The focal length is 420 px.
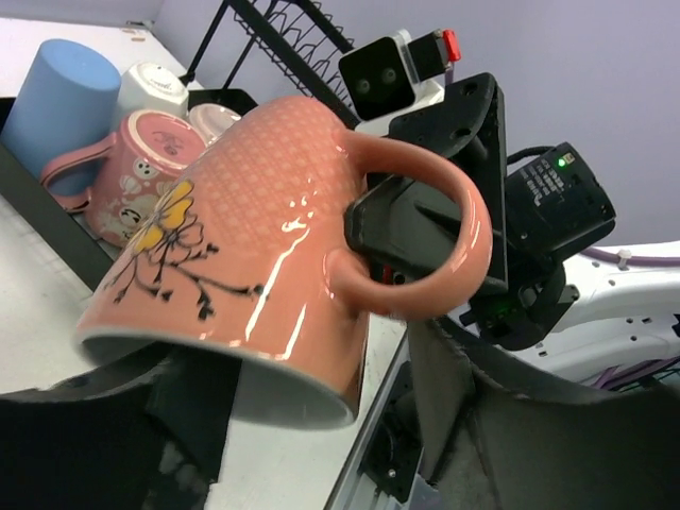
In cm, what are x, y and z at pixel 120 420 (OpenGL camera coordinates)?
(-3.8, -2.7, -6.9)

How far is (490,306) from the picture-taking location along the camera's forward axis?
29.6cm

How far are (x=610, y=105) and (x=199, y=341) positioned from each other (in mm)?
672

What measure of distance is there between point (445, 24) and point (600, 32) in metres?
0.210

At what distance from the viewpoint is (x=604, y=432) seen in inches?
1.33

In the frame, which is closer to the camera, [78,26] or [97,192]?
[97,192]

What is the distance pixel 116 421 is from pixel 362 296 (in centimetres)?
6.1

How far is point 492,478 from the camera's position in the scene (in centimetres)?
6.0

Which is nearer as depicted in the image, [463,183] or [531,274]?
[463,183]

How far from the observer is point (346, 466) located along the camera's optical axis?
46.8 cm

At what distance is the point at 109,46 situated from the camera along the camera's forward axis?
64.2 centimetres

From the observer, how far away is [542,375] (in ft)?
0.261

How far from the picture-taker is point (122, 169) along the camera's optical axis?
359 millimetres

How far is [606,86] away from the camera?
22.51 inches

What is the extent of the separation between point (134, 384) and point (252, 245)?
4.0 cm

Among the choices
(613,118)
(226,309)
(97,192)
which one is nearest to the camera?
(226,309)

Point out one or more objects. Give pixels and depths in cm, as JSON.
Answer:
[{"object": "blue cup", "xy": [63, 98], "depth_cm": 33.6}]

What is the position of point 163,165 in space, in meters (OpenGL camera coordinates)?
(-0.158, 0.080, -0.354)
